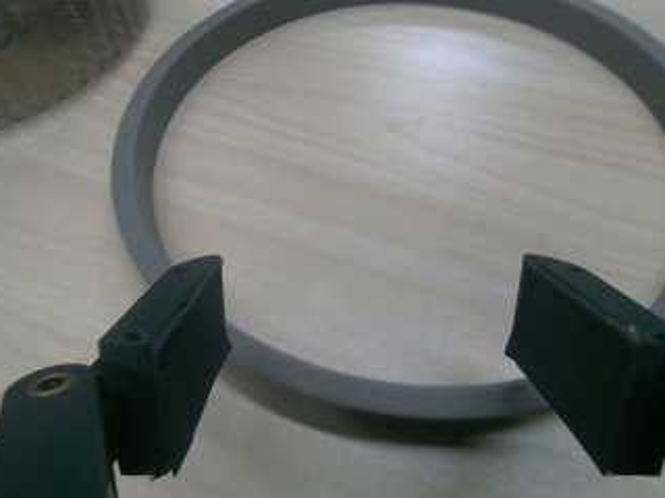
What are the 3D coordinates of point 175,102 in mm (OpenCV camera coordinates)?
(-66, -61, 188)

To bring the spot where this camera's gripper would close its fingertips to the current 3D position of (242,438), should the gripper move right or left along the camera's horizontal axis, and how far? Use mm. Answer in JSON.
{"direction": "left", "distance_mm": 32}

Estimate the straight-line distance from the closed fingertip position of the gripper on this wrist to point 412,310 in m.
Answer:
0.03

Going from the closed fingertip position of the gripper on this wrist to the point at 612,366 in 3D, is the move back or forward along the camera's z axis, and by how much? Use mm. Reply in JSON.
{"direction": "back", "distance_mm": 47}

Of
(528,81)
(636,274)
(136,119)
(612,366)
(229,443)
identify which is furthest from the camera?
(528,81)

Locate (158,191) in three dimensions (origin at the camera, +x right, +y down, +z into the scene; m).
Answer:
(-0.064, -0.021, 0.166)

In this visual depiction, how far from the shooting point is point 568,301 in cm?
7.6

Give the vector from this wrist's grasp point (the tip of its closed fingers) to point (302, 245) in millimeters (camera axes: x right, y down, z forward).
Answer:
(-18, -8, 39)

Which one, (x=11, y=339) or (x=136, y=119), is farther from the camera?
(x=136, y=119)

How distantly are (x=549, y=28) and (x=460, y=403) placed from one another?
0.18 metres

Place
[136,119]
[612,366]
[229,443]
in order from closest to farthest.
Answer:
[612,366] < [229,443] < [136,119]

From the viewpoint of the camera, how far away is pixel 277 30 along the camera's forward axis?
21.5 cm

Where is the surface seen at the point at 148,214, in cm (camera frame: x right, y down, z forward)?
(-6.2, -1.2, 15.1)

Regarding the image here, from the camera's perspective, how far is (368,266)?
0.15 metres

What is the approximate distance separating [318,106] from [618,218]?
0.12m

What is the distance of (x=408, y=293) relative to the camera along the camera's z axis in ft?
0.46

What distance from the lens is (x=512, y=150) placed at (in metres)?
0.17

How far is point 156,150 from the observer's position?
175mm

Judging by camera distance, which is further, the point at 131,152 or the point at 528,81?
the point at 528,81

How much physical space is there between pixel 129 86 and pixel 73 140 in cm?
3.6

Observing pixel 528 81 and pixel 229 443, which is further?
pixel 528 81

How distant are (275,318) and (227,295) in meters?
0.02

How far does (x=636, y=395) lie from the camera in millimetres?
63

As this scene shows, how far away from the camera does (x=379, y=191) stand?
0.530 ft

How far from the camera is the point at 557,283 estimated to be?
0.08m

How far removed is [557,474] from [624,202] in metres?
0.10

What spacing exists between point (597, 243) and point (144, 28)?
22.1cm
